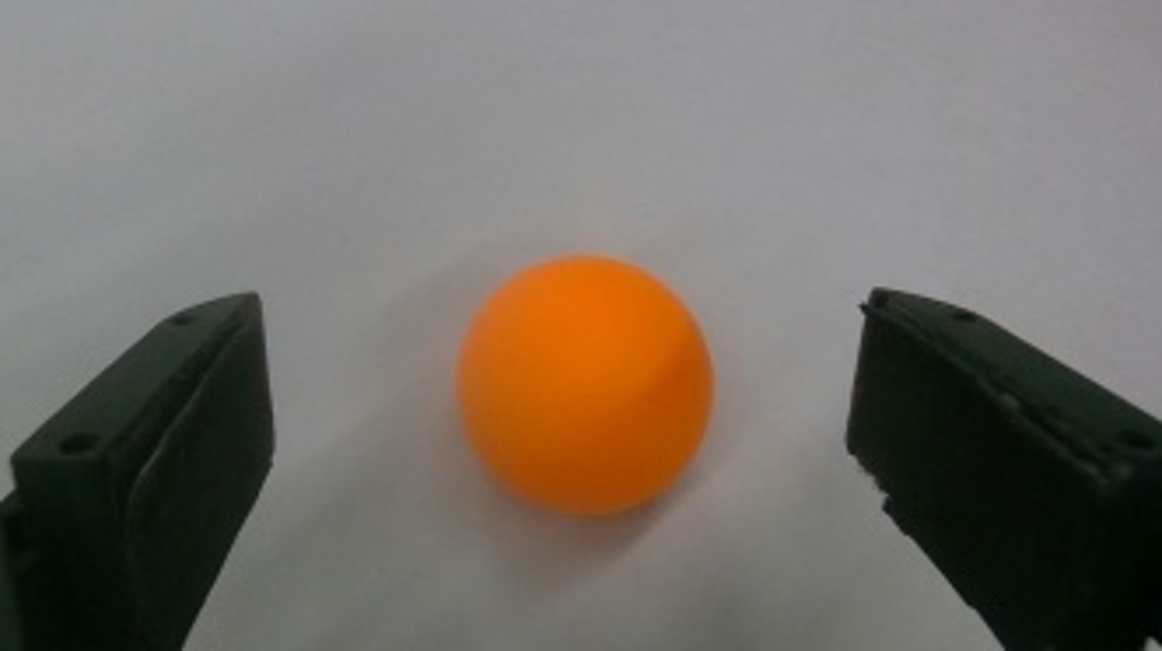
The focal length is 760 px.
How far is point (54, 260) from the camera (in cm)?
14.3
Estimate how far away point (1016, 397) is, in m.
0.070
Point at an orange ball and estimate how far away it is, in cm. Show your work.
Location: (586, 365)
Endpoints: (586, 257), (586, 512)
Apparent size = 512 − 257 = 255 px
True size ≈ 3.8 cm
Depth = focal length × true size / apparent size = 760 × 3.8 / 255 = 11.3 cm
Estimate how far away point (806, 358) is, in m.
0.146
